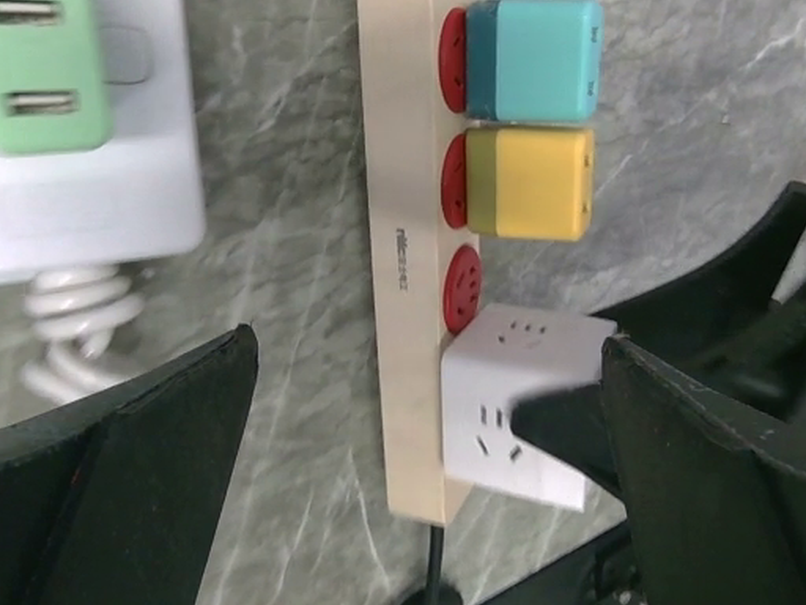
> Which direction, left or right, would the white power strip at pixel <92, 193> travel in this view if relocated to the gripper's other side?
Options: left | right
right
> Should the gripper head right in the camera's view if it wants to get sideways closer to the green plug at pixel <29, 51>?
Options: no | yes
no
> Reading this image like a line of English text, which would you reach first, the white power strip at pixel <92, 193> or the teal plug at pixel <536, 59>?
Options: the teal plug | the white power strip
the white power strip
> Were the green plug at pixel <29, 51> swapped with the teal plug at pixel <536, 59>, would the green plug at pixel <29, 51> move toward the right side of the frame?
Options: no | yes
yes
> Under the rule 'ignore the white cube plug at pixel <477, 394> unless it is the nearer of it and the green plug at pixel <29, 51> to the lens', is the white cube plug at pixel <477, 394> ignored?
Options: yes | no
yes
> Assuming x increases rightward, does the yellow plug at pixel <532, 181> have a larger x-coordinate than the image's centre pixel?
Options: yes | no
yes
